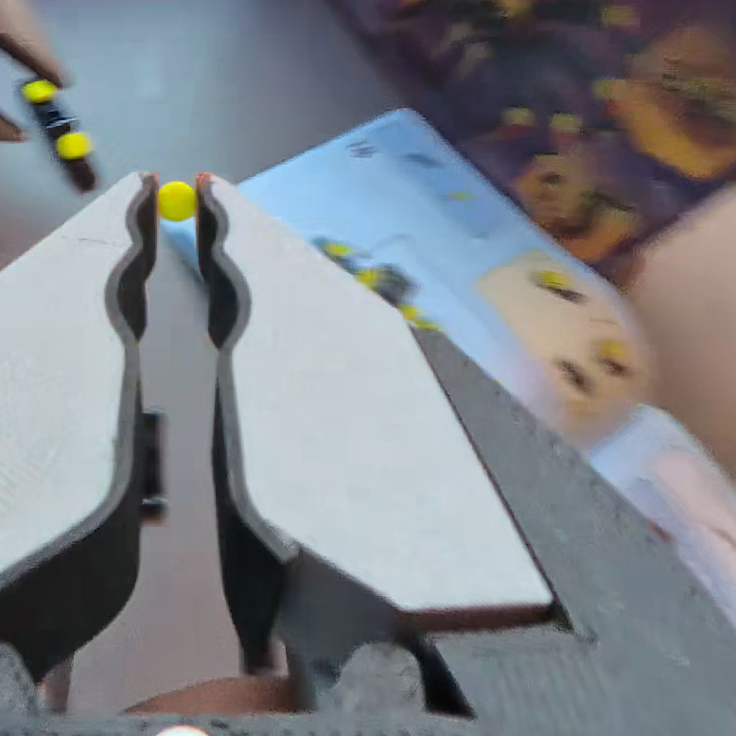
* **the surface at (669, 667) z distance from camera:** 7 cm
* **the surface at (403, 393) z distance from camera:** 9 cm
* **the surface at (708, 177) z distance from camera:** 21 cm
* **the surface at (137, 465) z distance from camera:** 8 cm
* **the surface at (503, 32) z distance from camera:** 23 cm
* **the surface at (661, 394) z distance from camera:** 27 cm
